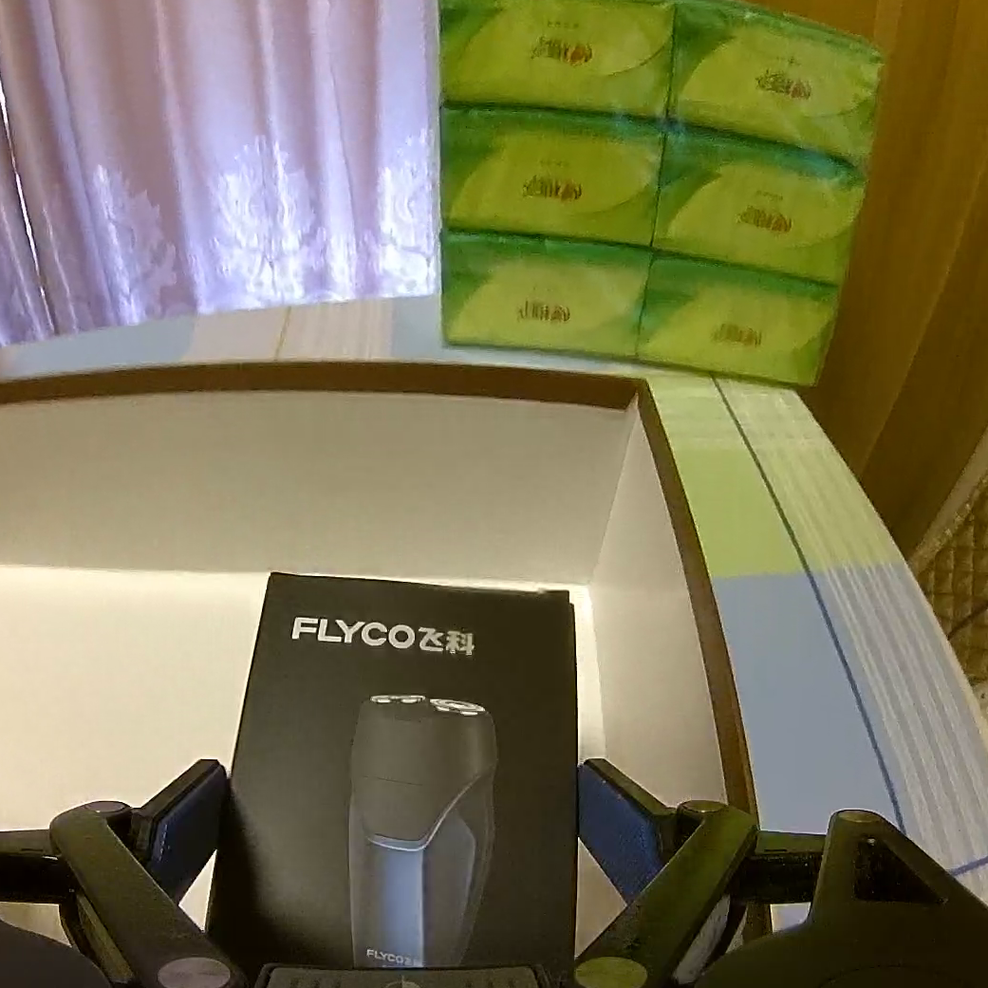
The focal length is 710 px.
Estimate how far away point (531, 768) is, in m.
0.122
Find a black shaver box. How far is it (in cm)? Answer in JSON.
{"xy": [400, 815], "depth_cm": 11.5}
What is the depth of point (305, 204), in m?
1.146
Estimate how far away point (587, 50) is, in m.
0.299
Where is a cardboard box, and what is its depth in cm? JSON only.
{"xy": [5, 609], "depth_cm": 32.8}
